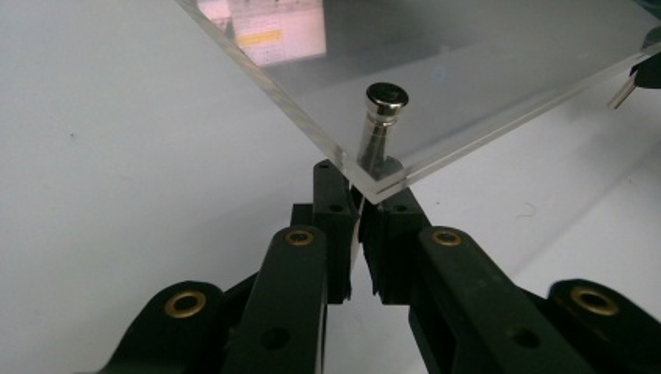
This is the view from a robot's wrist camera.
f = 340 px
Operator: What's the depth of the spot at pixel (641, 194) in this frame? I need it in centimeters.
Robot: 21.7 centimeters.
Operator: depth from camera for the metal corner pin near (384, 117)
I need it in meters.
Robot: 0.088 meters.
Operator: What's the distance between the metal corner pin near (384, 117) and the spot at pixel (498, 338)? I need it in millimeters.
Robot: 57 millimeters.
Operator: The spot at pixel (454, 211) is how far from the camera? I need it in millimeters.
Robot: 169 millimeters.
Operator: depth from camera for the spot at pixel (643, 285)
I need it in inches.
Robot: 7.0 inches.
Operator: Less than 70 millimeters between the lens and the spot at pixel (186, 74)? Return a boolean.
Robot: False
